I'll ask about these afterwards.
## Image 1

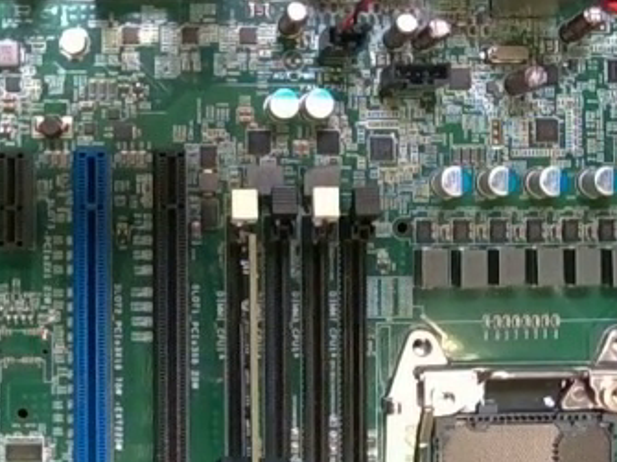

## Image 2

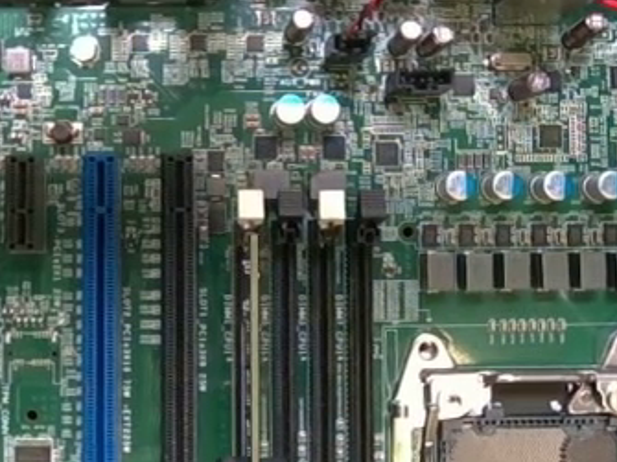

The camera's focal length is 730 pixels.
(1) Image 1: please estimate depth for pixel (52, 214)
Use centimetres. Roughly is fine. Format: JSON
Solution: {"answer_cm": 19}
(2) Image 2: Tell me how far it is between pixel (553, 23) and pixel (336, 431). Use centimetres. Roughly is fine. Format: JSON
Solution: {"answer_cm": 13}
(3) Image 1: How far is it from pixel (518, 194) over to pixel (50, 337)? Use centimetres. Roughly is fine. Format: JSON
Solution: {"answer_cm": 13}
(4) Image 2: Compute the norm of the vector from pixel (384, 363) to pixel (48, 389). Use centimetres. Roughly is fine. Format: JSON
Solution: {"answer_cm": 9}
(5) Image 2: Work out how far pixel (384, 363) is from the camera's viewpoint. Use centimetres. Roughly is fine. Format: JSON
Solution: {"answer_cm": 21}
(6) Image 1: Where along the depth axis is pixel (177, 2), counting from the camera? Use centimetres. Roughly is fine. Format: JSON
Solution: {"answer_cm": 19}
